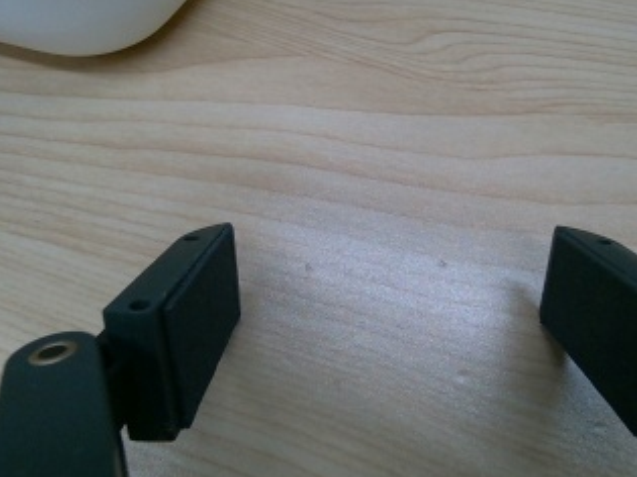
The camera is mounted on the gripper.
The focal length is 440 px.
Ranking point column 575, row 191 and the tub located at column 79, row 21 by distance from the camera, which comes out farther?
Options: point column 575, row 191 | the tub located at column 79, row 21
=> the tub located at column 79, row 21
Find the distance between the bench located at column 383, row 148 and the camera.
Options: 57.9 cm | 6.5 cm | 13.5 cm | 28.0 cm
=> 13.5 cm
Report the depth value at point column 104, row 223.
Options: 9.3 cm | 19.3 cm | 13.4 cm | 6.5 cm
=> 13.4 cm
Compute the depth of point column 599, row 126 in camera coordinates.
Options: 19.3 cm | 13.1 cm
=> 13.1 cm
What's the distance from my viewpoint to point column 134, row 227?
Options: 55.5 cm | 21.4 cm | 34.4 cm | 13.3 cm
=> 13.3 cm
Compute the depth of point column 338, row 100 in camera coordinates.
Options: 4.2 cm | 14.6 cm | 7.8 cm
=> 14.6 cm
